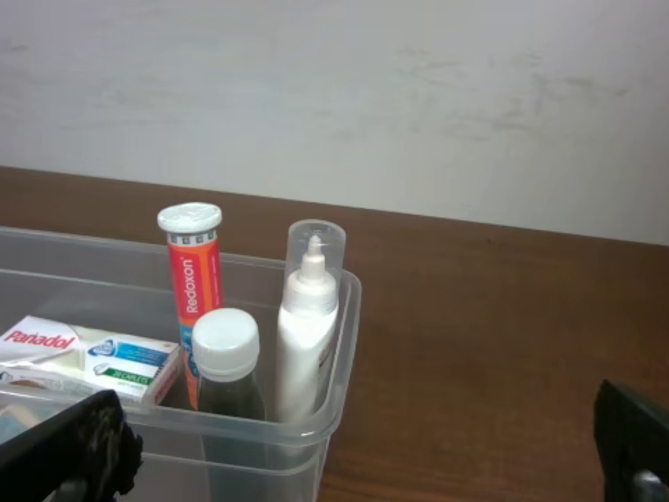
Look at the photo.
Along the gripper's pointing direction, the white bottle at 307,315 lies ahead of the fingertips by 13.2 cm.
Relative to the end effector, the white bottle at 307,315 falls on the left.
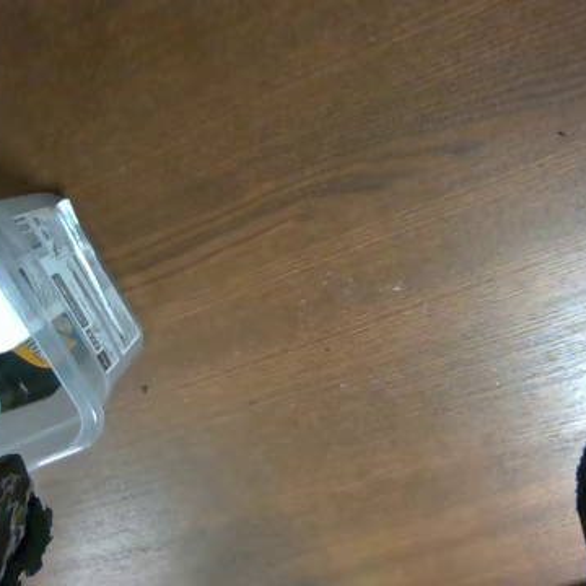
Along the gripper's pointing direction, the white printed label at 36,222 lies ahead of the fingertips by 18.6 cm.
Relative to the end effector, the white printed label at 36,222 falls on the left.
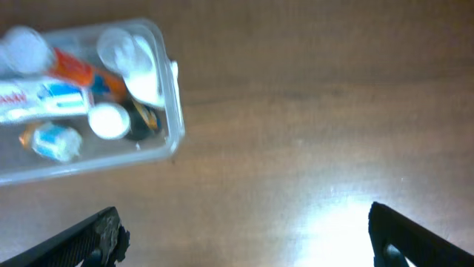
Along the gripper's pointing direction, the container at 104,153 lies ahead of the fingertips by 21.5 cm.
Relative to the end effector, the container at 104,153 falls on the left.
